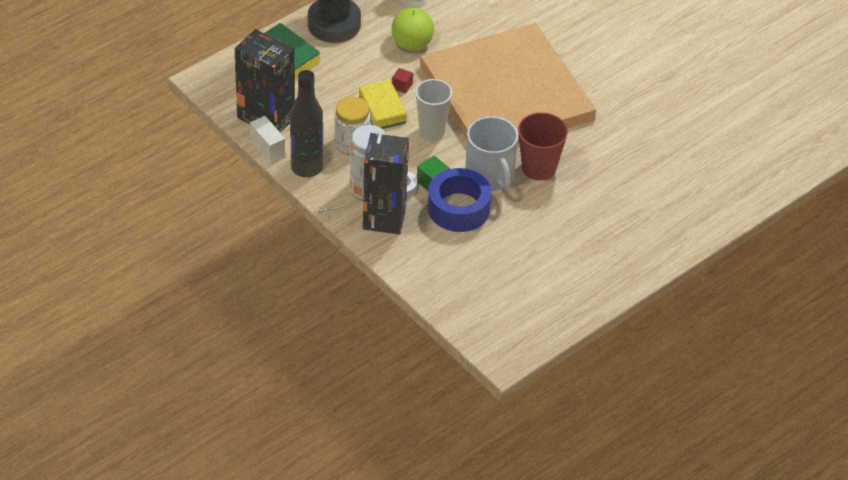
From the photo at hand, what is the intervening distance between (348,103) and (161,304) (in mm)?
969

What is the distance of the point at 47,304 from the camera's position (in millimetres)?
5011

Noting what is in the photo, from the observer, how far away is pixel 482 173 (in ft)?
13.812

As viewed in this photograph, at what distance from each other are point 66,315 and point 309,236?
0.571m

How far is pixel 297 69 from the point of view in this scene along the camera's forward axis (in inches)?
173.39

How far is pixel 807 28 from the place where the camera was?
4560 millimetres

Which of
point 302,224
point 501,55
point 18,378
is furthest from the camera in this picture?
point 302,224

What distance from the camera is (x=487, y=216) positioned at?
4186 mm

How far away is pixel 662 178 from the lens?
427.5 cm

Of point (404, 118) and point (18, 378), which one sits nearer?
point (404, 118)

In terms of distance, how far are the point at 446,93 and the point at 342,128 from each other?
206 mm

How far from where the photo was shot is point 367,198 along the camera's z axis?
410.2 centimetres

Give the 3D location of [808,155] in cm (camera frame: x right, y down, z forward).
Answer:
(71.9, -15.8, 432.7)

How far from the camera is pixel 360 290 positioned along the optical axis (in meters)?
5.066

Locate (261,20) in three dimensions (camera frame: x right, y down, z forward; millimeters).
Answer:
(-396, -534, 5631)

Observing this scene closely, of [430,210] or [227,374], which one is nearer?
[430,210]

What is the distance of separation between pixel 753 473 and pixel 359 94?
1170 mm
